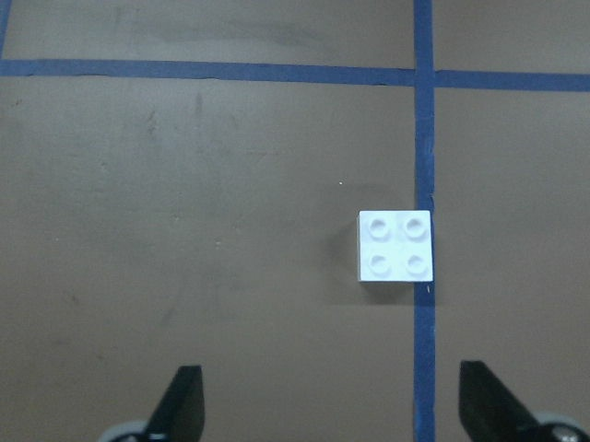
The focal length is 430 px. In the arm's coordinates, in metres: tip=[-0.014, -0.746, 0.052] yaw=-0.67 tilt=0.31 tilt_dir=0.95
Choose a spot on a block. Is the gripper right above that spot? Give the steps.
Block: pixel (394, 238)
Going straight down, the gripper lands at: (324, 363)
Error right in the image ≈ 0.033 m
Error up in the image ≈ 0.057 m
Image right, in the arm's axes = (cos(yaw), sin(yaw)) = (cos(-0.67), sin(-0.67)) = (0.784, -0.621)
Image up, in the arm's axes = (-sin(yaw), cos(yaw)) = (0.621, 0.784)
Move = error right · image right + error up · image up = 0.033 · (0.784, -0.621) + 0.057 · (0.621, 0.784) = (0.061, 0.024) m
Goal = tip + move = (-0.014, -0.746) + (0.061, 0.024) = (0.047, -0.722) m
Length of the move = √(0.061² + 0.024²) = 0.066 m
Lined up (within 0.02 m)? 0.066 ≥ 0.02, so no
